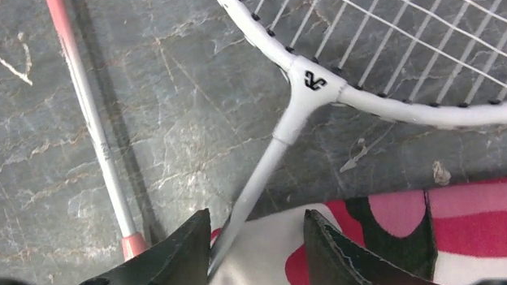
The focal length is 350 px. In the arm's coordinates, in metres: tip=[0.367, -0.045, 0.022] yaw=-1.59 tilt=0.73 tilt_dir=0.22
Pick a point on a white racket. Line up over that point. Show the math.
White racket: pixel (270, 153)
Going straight down, the gripper lands at: (264, 207)
Error right in the picture ≈ 0.004 m
Error up in the picture ≈ 0.025 m
Picture right, in the arm's axes = (cos(yaw), sin(yaw)) = (cos(-1.59), sin(-1.59)) = (-0.019, -1.000)
Picture up, in the arm's axes = (-sin(yaw), cos(yaw)) = (1.000, -0.019)
Move = error right * picture right + error up * picture up = 0.004 * (-0.019, -1.000) + 0.025 * (1.000, -0.019) = (0.025, -0.004) m
New position = tip + move = (0.367, -0.045) + (0.025, -0.004) = (0.392, -0.049) m
Distance to move = sqrt(0.025^2 + (-0.004)^2) = 0.025 m
Lined up before moving (within 0.02 m)? 0.025 >= 0.02, so no
